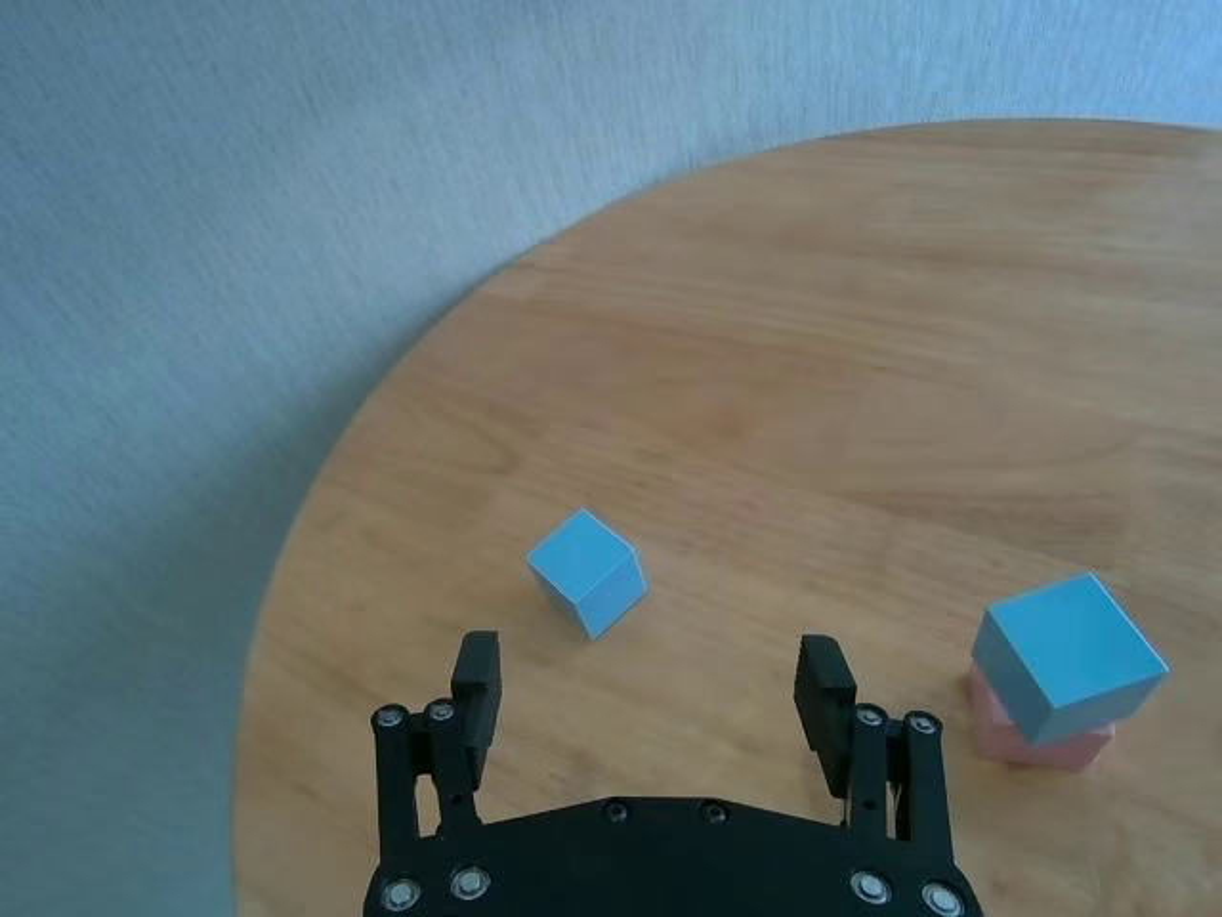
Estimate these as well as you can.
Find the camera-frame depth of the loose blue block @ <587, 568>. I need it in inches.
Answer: 10.8 inches.
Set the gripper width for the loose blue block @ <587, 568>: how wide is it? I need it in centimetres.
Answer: 4.2 centimetres.
